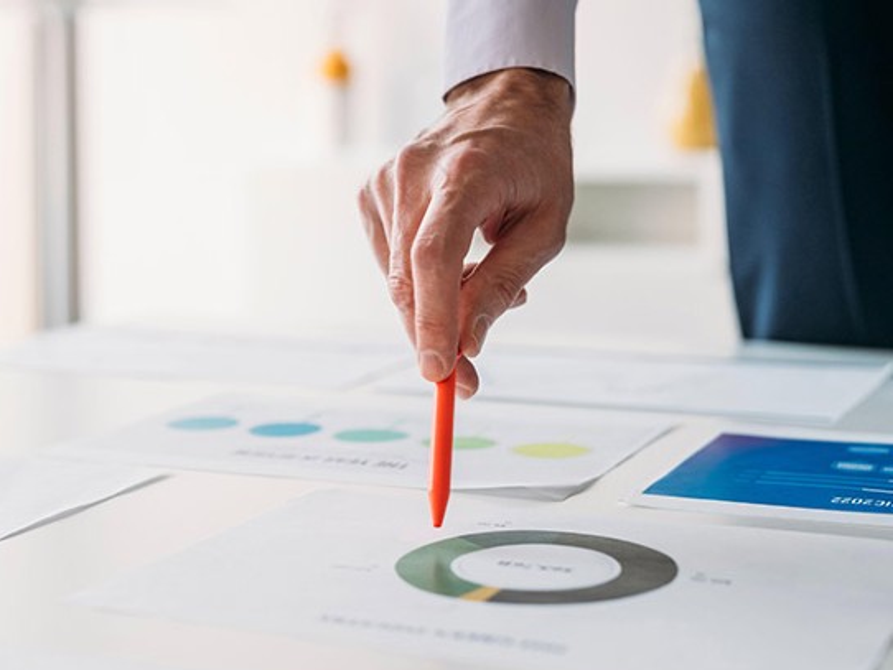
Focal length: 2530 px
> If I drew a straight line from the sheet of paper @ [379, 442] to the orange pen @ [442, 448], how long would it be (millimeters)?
201 mm.
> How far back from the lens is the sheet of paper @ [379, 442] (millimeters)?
1270 mm.
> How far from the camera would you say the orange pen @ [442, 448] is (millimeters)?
1070 mm.
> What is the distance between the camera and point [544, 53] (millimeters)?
1370 mm.
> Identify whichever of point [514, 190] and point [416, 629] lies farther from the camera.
Point [514, 190].
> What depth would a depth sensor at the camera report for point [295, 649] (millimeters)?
927 mm.
